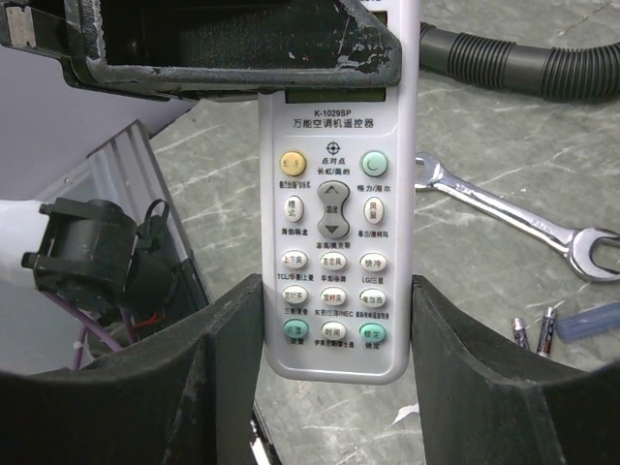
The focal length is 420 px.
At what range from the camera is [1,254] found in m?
0.355

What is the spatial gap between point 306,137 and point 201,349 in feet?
0.231

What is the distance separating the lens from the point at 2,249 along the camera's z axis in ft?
1.165

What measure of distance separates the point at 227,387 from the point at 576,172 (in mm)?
387

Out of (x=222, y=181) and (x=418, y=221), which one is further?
(x=222, y=181)

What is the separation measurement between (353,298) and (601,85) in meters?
0.386

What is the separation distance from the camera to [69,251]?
369 millimetres

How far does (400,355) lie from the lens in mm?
132

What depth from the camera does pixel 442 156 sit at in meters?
0.431

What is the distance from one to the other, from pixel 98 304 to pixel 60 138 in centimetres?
34.4

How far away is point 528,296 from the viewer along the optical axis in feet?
1.112

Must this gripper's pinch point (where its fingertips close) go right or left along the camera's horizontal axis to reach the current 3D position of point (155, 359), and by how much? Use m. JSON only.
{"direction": "left", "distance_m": 0.037}

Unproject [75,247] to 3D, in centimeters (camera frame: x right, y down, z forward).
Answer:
(-19.5, 1.2, 37.1)

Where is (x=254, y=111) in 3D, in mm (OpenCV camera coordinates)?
(-73, -162, 574)

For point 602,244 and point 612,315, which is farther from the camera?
point 602,244

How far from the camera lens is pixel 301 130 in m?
0.129

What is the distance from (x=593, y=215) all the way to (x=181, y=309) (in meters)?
0.418

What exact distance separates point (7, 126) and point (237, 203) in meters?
0.335

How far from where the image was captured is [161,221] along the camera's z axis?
1.764ft

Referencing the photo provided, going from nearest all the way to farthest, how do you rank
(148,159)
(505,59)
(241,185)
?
1. (505,59)
2. (241,185)
3. (148,159)

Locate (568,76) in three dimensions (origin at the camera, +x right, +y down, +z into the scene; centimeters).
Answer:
(24.5, -14.9, 37.3)

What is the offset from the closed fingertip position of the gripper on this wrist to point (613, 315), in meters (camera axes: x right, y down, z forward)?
(0.223, 0.046, 0.149)

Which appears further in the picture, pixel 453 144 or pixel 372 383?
pixel 453 144

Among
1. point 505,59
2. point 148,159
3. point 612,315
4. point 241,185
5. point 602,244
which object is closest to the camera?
point 612,315

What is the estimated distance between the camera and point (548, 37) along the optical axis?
440 mm

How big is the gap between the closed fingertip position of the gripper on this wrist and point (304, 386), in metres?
0.267

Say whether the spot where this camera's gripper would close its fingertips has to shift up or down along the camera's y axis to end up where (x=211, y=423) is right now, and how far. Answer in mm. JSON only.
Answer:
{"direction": "down", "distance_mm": 23}
